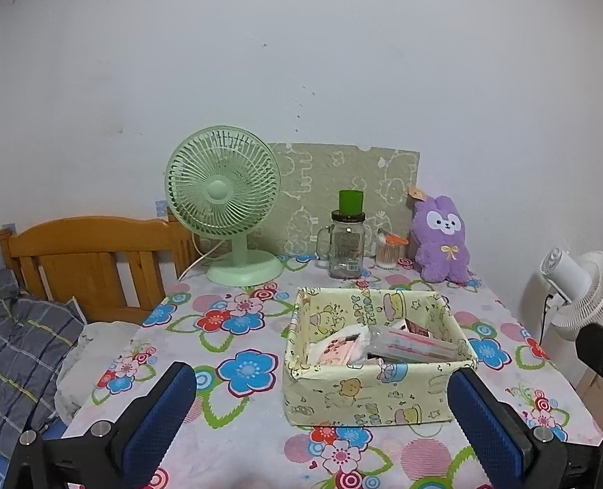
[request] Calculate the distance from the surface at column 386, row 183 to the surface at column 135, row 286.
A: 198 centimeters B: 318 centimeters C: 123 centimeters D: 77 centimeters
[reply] D
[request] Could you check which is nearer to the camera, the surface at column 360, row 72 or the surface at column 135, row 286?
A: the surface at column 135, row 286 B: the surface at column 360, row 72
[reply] B
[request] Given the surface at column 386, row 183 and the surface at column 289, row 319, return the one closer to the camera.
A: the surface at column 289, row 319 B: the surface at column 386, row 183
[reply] A
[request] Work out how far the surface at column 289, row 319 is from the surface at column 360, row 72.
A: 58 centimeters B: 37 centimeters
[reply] A
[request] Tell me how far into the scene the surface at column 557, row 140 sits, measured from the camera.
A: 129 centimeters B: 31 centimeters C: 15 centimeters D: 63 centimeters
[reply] D
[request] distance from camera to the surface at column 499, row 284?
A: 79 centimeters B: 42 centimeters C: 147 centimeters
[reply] A
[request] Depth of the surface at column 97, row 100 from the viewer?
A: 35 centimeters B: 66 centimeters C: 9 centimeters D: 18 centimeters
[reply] B
